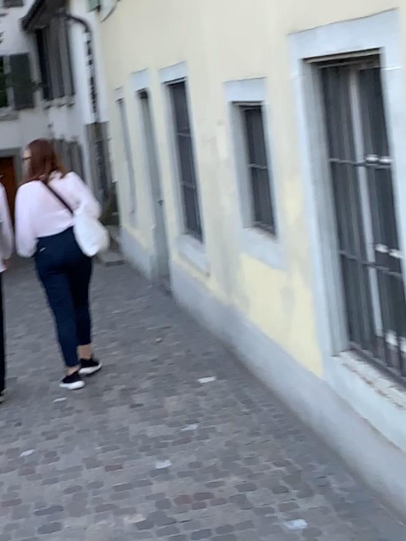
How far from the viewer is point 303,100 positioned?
4441 mm

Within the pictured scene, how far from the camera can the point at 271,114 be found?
4948mm

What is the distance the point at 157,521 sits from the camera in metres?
4.09

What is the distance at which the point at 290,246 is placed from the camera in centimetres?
493

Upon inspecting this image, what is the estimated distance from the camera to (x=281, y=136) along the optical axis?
483 cm

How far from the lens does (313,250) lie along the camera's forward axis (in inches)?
179

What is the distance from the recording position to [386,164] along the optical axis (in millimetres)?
3725
